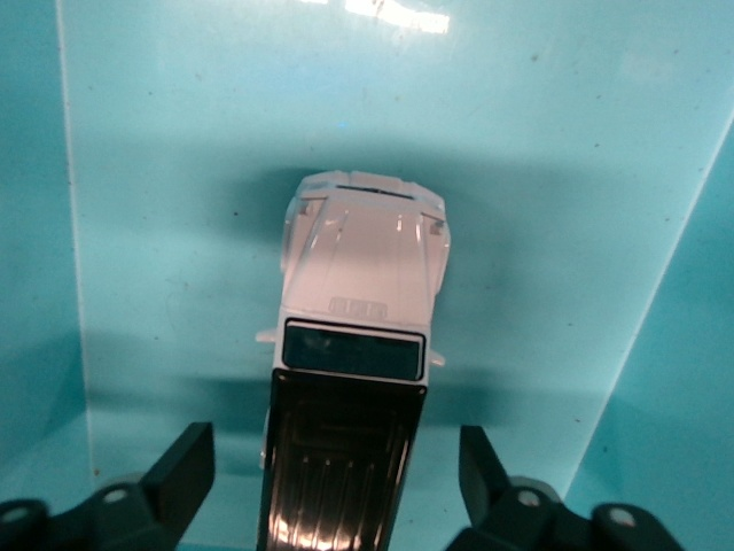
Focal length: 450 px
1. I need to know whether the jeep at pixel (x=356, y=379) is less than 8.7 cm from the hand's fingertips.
Yes.
